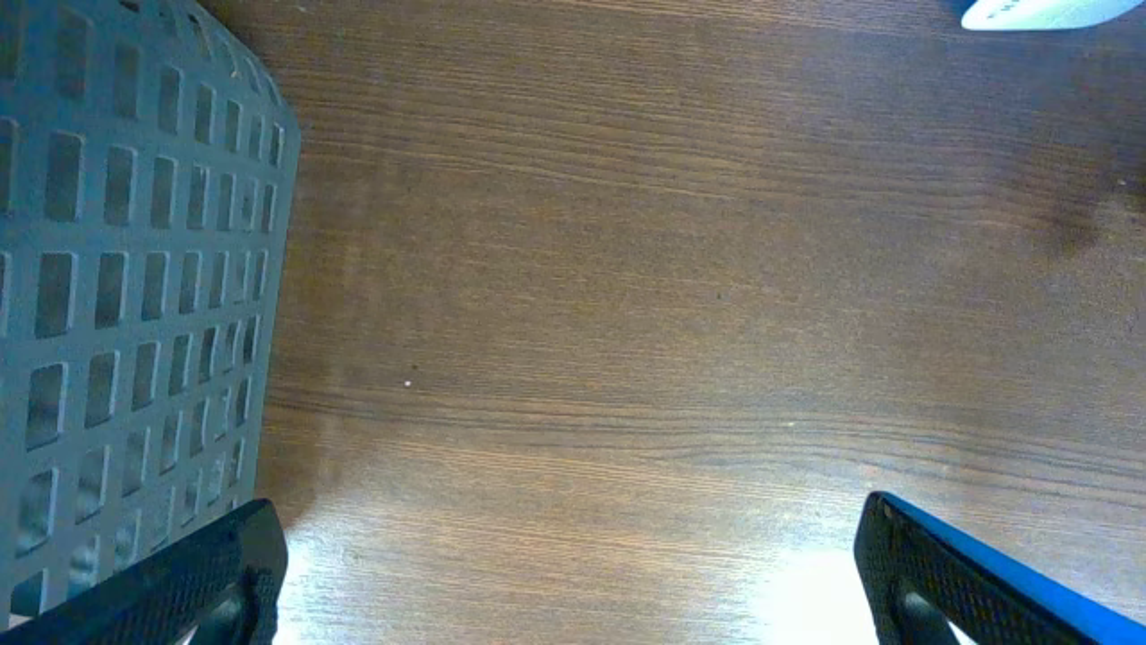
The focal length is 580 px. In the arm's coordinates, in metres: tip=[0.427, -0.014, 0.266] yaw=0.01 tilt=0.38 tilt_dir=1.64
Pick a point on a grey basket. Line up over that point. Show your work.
Grey basket: at (149, 126)
Where the gripper would land: (584, 343)
Error right in the image ≈ -0.161 m
Error up in the image ≈ 0.098 m
Image right, in the arm's axes = (cos(yaw), sin(yaw)) = (cos(0.01), sin(0.01)) = (1.000, 0.010)
Image up, in the arm's axes = (-sin(yaw), cos(yaw)) = (-0.010, 1.000)
Move = error right * image right + error up * image up = -0.161 * (1.000, 0.010) + 0.098 * (-0.010, 1.000) = (-0.162, 0.096) m
New position = tip + move = (0.427, -0.014) + (-0.162, 0.096) = (0.265, 0.082) m
Distance to move = sqrt((-0.162)^2 + 0.096^2) = 0.188 m
Lined up before the move (within 0.02 m)? 0.188 >= 0.02, so no
